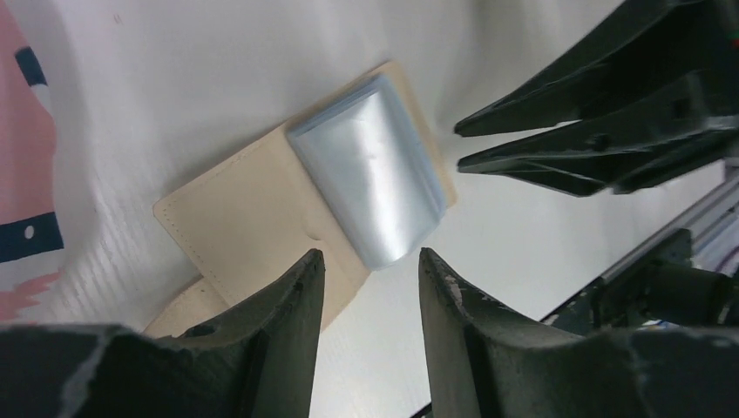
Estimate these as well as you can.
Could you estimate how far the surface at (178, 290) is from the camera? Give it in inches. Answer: 7.3 inches or so.
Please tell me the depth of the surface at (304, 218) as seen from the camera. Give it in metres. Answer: Depth: 0.210 metres.
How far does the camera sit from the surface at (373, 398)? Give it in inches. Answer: Depth: 9.9 inches.
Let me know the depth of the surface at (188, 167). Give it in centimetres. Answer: Close to 18.2 centimetres.
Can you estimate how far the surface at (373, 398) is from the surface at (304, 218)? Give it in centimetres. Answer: Best guess: 13.5 centimetres.
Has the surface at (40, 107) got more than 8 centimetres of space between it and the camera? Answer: yes
